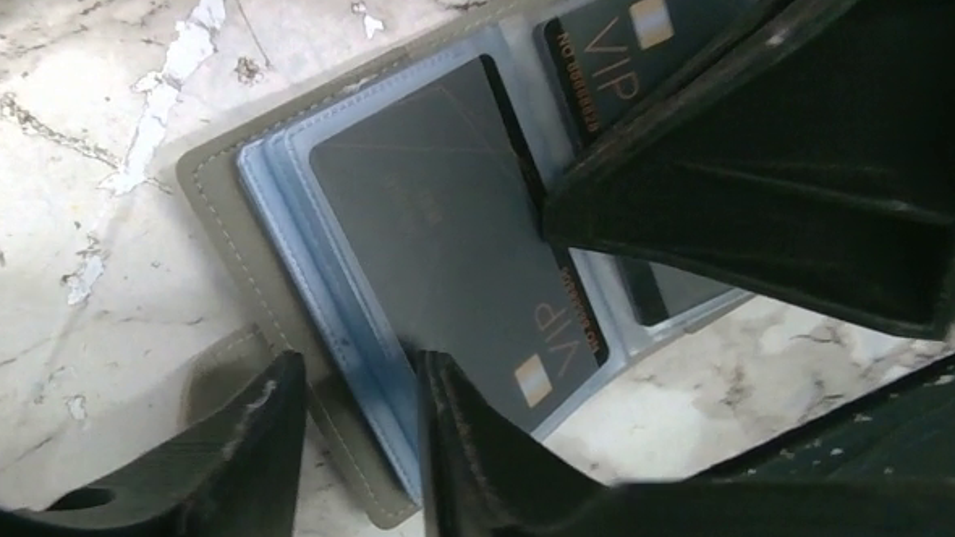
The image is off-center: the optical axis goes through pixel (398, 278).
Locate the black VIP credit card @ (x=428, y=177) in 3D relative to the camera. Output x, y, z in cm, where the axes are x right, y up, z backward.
[0.7, 2.3, -15.7]

